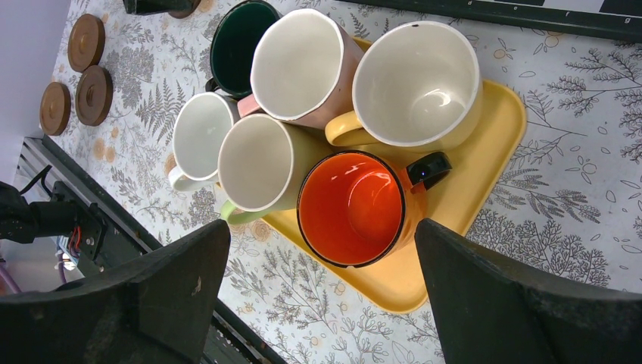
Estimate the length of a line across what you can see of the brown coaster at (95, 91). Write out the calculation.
Actual size ≈ 10.7 cm
Opposite edges: (89, 125), (98, 66)
Size in pixels = √((98 − 89)² + (125 − 66)²) = 60 px
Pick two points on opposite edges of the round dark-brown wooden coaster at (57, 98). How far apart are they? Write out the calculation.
Actual size ≈ 10.7 cm
Opposite edges: (51, 135), (59, 83)
Size in pixels = √((59 − 51)² + (135 − 83)²) = 53 px
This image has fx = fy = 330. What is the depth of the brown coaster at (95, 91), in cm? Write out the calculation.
Distance = focal length × actual size ÷ size in pixels = 330 × 10.7 ÷ 60 = 58.8 cm
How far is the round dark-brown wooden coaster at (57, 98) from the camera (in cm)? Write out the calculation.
Distance = focal length × actual size ÷ size in pixels = 330 × 10.7 ÷ 53 = 66.6 cm
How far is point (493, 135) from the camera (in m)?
0.274
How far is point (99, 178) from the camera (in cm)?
58.3
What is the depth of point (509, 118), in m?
0.268
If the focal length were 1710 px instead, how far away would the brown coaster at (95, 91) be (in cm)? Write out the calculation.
Distance = focal length × actual size ÷ size in pixels = 1710 × 10.7 ÷ 60 = 304.9 cm
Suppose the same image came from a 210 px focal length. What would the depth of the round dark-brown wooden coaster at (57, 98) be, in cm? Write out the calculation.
Distance = focal length × actual size ÷ size in pixels = 210 × 10.7 ÷ 53 = 42.4 cm
